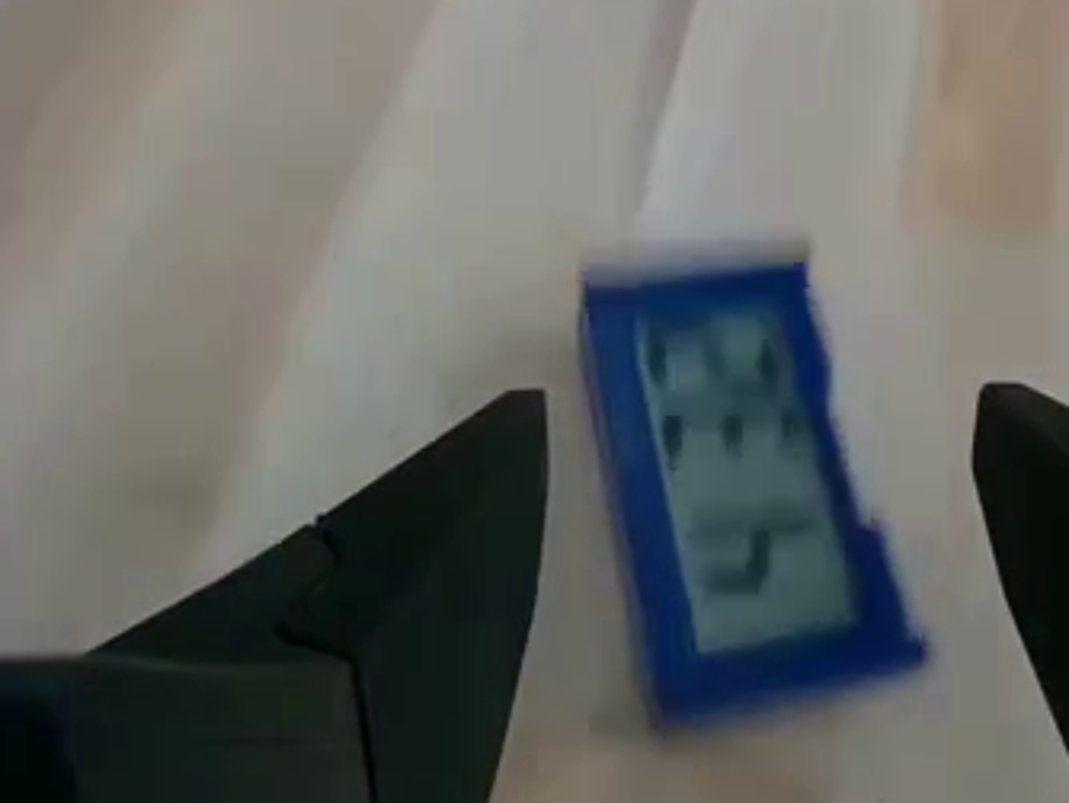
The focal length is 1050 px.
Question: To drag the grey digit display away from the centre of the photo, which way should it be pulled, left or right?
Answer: Right

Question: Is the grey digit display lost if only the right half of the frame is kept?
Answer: No

